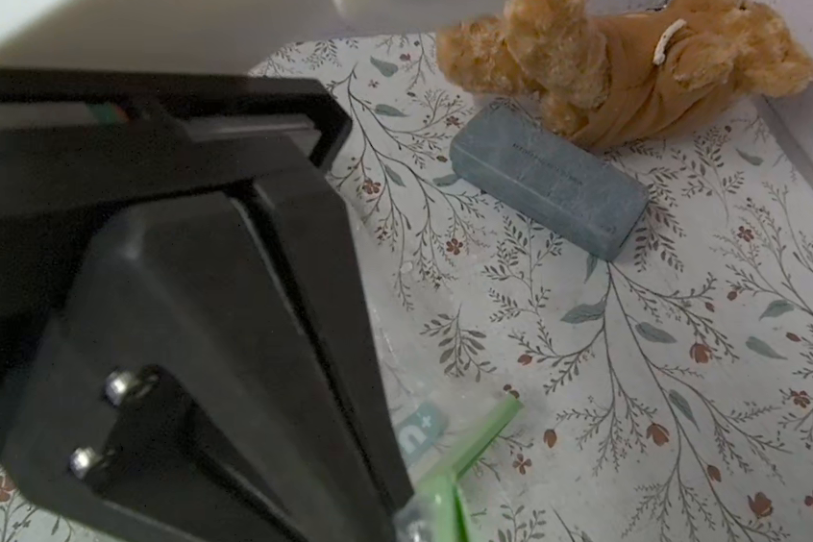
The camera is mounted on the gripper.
The true width of the grey block is 7.0 cm.
The maximum extent of the grey block is roughly 16.2 cm.
The grey block is at a depth of 53.3 cm.
